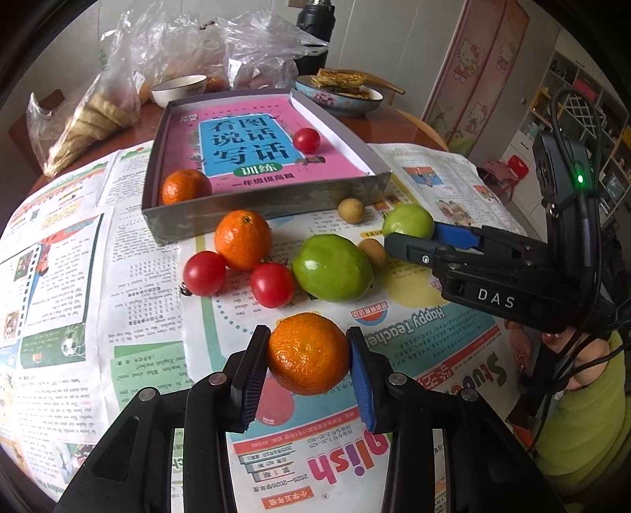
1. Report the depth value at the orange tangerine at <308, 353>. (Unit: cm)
Depth: 9.7 cm.
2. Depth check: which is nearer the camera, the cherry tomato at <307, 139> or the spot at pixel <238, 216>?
The spot at pixel <238, 216> is closest.
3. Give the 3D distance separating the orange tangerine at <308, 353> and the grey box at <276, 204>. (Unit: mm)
Best guess: 133 mm.
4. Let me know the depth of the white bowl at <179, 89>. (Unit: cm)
Roughly 29.3 cm.
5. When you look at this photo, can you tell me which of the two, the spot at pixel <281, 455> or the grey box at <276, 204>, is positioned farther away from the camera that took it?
The more distant is the grey box at <276, 204>.
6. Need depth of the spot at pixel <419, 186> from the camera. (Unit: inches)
Roughly 11.4 in.
